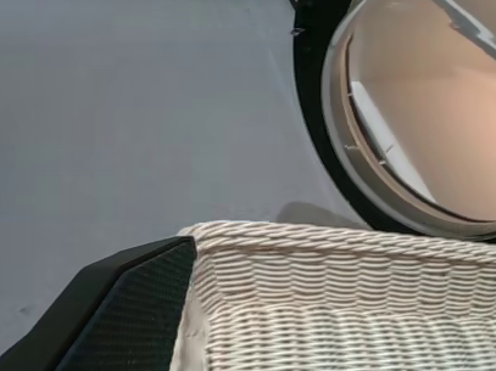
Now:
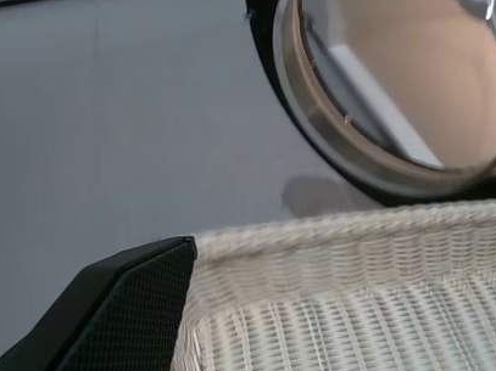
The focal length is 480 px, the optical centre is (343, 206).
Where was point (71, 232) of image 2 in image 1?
[77, 215]
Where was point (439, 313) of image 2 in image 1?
[453, 353]
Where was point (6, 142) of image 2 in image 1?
[32, 116]
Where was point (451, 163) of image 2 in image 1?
[484, 209]
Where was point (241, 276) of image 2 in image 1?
[268, 274]
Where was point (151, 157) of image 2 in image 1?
[171, 157]
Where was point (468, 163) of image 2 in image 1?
out of view
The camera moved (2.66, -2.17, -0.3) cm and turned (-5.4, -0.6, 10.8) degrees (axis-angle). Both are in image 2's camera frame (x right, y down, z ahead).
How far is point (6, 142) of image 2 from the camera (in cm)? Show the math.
In image 1: (32, 116)
Lens distortion: too large to triangulate
Depth by eye ≈ 89.9 cm
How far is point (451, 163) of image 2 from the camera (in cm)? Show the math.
In image 1: (484, 209)
Lens distortion: small
Corrected for the turn = (484, 209) rotated by (5.4, 0.6, -10.8) degrees = (484, 137)
Disparity in x = 484 − 451 = 33 px
Pixels from centre = 484 − 343 = 141 px
Depth = (focal length × move right − pixels from centre × move ahead) ÷ disparity = (480 × 2.66 − 141 × (-0.3)) ÷ 33 = (1276.8 − (-42.3)) ÷ 33 = 1319.1 ÷ 33 = 40.0 cm
